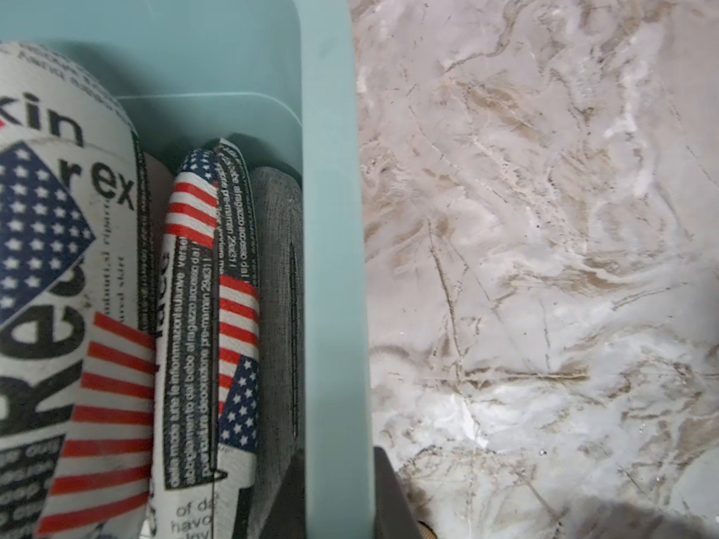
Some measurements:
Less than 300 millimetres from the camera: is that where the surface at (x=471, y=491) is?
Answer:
Yep.
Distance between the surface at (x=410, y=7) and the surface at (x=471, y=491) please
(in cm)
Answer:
33.5 centimetres.
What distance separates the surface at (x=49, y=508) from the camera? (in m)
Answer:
0.072 metres.
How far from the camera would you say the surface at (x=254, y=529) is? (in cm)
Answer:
10.7 centimetres.
